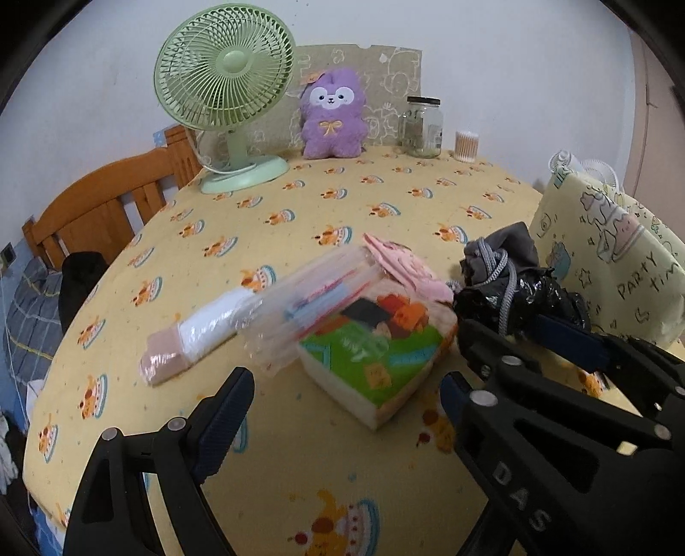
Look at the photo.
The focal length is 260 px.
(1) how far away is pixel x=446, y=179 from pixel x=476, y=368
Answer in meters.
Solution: 0.379 meters
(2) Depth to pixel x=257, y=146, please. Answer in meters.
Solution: 0.539 meters
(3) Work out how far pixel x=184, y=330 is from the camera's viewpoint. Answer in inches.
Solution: 5.6 inches
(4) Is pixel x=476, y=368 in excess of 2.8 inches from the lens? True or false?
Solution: True
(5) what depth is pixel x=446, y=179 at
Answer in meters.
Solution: 0.379 meters
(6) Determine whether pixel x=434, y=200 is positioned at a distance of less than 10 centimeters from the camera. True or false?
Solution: False
